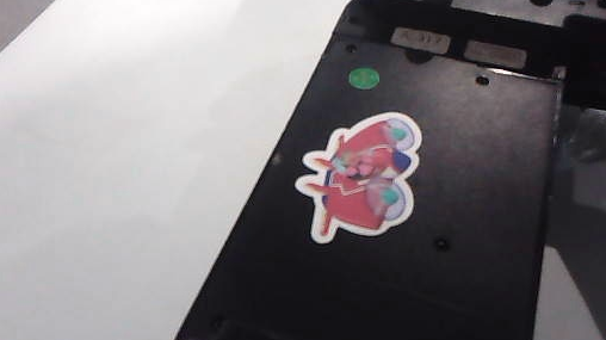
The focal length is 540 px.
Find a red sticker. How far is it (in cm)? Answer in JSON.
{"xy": [360, 173], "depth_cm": 15.8}
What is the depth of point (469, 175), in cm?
15.9
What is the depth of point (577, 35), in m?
0.182
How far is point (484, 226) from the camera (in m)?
0.149
